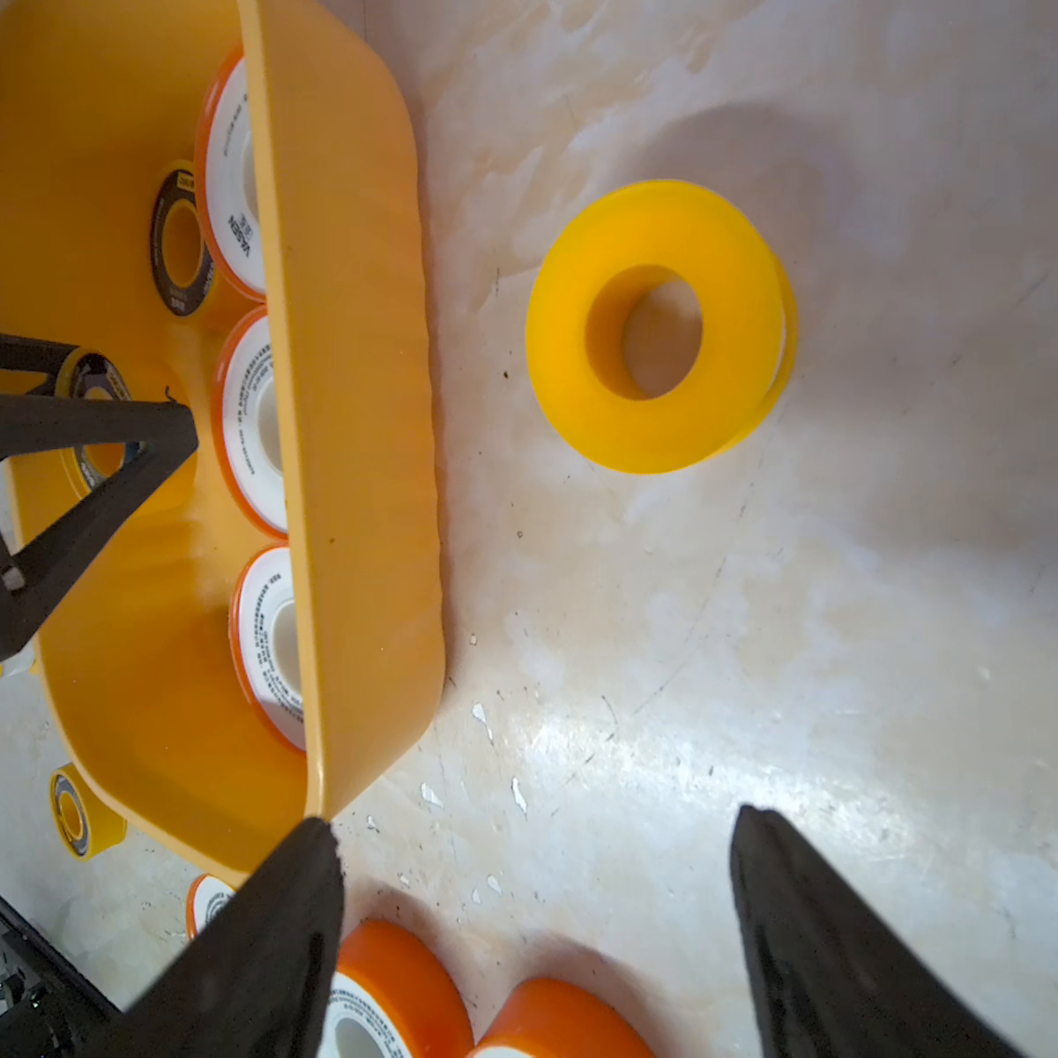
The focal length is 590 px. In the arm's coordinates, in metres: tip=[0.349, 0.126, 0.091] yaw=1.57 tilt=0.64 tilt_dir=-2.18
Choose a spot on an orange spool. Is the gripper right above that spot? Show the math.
Orange spool: at (554, 1019)
Where the gripper would land: (695, 683)
Gap right in the picture ≈ -0.039 m
Gap up in the picture ≈ -0.108 m
Picture right, in the arm's axes = (cos(yaw), sin(yaw)) = (cos(1.57), sin(1.57)) = (0.001, 1.000)
Picture up, in the arm's axes = (-sin(yaw), cos(yaw)) = (-1.000, 0.001)
Move = gap right × picture right + gap up × picture up = -0.039 × (0.001, 1.000) + (-0.108) × (-1.000, 0.001) = (0.108, -0.039) m
Target = tip + move = (0.349, 0.126) + (0.108, -0.039) = (0.457, 0.087) m
Length of the move = √(0.108² + (-0.039)²) = 0.115 m
Lined up (within 0.02 m)? 0.115 ≥ 0.02, so no
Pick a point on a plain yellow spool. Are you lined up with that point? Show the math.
Plain yellow spool: at (659, 229)
Where the gripper would land: (695, 683)
Gap right in the picture ≈ -0.002 m
Gap up in the picture ≈ 0.103 m
Picture right, in the arm's axes = (cos(yaw), sin(yaw)) = (cos(1.57), sin(1.57)) = (0.001, 1.000)
Picture up, in the arm's axes = (-sin(yaw), cos(yaw)) = (-1.000, 0.001)
Move = gap right × picture right + gap up × picture up = -0.002 × (0.001, 1.000) + 0.103 × (-1.000, 0.001) = (-0.103, -0.002) m
Target = tip + move = (0.349, 0.126) + (-0.103, -0.002) = (0.246, 0.124) m
Length of the move = √((-0.103)² + (-0.002)²) = 0.103 m
Lined up (within 0.02 m)? 0.103 ≥ 0.02, so no
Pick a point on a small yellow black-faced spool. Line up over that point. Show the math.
Small yellow black-faced spool: at (183, 270)
Where the gripper would land: (695, 683)
Gap right in the picture ≈ -0.197 m
Gap up in the picture ≈ 0.122 m
Picture right, in the arm's axes = (cos(yaw), sin(yaw)) = (cos(1.57), sin(1.57)) = (0.001, 1.000)
Picture up, in the arm's axes = (-sin(yaw), cos(yaw)) = (-1.000, 0.001)
Move = gap right × picture right + gap up × picture up = -0.197 × (0.001, 1.000) + 0.122 × (-1.000, 0.001) = (-0.122, -0.197) m
Target = tip + move = (0.349, 0.126) + (-0.122, -0.197) = (0.227, -0.071) m
Length of the move = √((-0.122)² + (-0.197)²) = 0.232 m
Lined up to begin with (within 0.02 m)? 0.232 ≥ 0.02, so no
